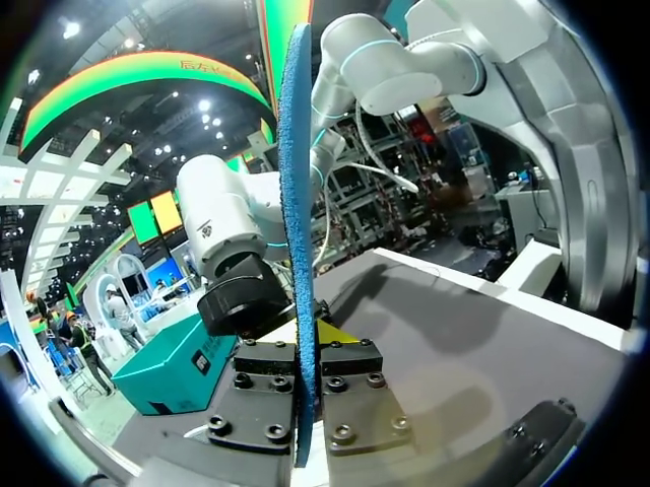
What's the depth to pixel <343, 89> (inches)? It's roughly 13 inches from the lens.
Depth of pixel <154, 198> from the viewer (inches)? I'd estimate 212 inches.
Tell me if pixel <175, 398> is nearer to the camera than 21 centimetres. no
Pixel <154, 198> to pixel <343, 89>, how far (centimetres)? Roughly 743 centimetres.
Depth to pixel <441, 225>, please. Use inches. Roughly 102 inches.
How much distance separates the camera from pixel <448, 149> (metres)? Approximately 3.16 metres.
